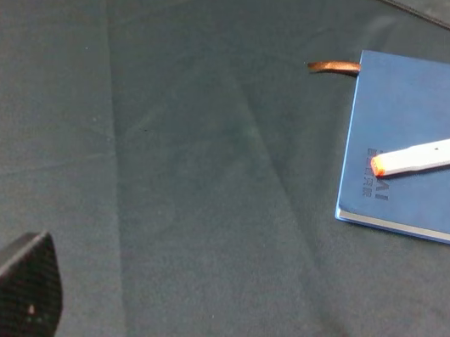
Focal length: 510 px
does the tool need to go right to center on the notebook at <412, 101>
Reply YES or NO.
YES.
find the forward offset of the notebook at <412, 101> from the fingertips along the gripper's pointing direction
281 millimeters.
